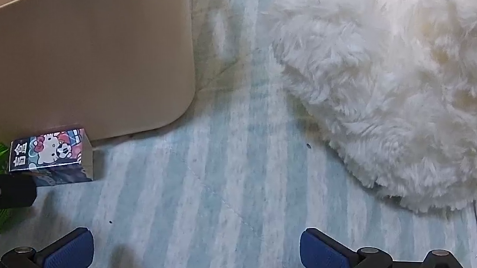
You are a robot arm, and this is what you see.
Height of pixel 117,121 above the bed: 2 centimetres
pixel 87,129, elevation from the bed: 2 centimetres
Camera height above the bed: 17 centimetres
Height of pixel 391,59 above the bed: 8 centimetres
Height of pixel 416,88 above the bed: 7 centimetres
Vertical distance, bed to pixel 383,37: 8 centimetres
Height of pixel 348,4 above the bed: 9 centimetres
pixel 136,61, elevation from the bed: 6 centimetres
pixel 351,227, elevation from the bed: 0 centimetres
